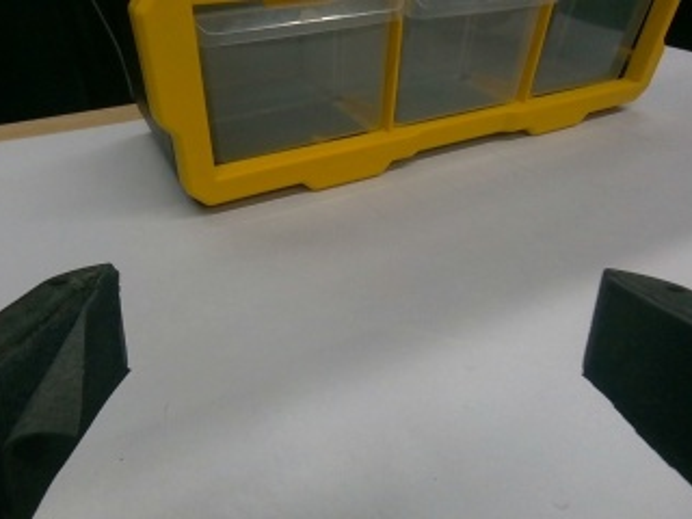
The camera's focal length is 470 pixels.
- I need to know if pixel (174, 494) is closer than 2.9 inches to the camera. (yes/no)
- no
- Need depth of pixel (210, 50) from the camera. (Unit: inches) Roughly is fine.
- It's 9 inches away.
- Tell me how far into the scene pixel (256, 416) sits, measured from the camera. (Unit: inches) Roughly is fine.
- Pixel (256, 416) sits about 7 inches away.
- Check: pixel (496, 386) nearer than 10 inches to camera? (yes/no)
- yes
